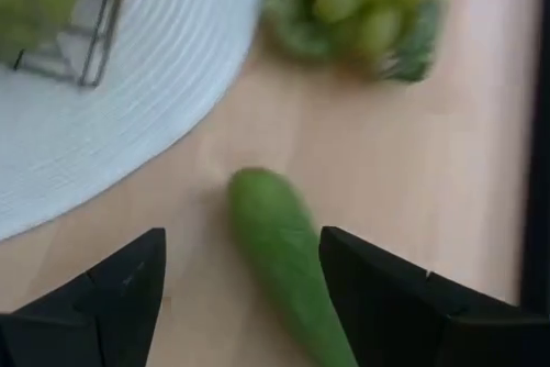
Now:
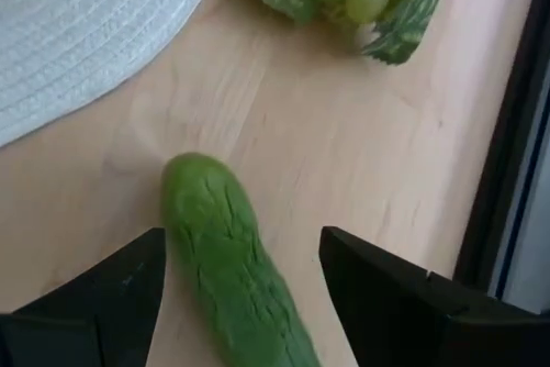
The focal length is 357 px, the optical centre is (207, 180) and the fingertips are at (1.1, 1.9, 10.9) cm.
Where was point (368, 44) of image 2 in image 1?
[387, 70]
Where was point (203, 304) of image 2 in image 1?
[275, 292]
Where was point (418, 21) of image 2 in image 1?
[427, 44]
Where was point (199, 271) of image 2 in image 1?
[268, 263]
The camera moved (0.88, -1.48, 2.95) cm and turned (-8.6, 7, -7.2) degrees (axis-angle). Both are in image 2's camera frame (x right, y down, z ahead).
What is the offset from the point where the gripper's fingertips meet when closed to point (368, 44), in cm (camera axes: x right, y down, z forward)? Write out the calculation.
Match in image 1: (387, 70)
Lens distortion: small
Without the rotation = (387, 70) rotated by (8.6, -7, 7.2) degrees = (359, 38)
Disparity in x = 359 - 368 = -9 px, too small to triangulate
Depth ≈ 17.0 cm
Right of the camera = (x - centre x) * depth / focal length = (368 - 207) * 17.0 / 357 = 7.7 cm
Down from the camera = (y - centre y) * depth / focal length = (44 - 180) * 17.0 / 357 = -6.5 cm
From the fingertips = (right, down, depth) - fingertips = (7.7, -6.5, 17.0) - (1.1, 1.9, 10.9) = (6.6, -8.4, 6.1) cm
Is that point where the fingertips would close? no
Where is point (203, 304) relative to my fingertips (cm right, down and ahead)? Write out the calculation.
Match in image 1: (275, 292)
Lens distortion: small
Without the rotation = (275, 292) rotated by (8.6, -7, 7.2) degrees = (219, 239)
Disparity in y = 239 - 304 = -65 px
Pixels from centre = 239 - 180 = 59 px
Depth = (focal length * move down - pixels from centre * move ahead) / disparity = (357 * (-1.48) - 59 * 2.95) / (-65) = (-528.36 - 174.05) / (-65) = -702.41 / (-65) = 10.8 cm
Right of the camera = (x - centre x) * depth / focal length = (203 - 207) * 10.8 / 357 = -0.1 cm
Down from the camera = (y - centre y) * depth / focal length = (304 - 180) * 10.8 / 357 = 3.8 cm
From the fingertips = (right, down, depth) - fingertips = (-0.1, 3.8, 10.8) - (1.1, 1.9, 10.9) = (-1.2, 1.9, -0.1) cm
Is that point where the fingertips would close? maybe
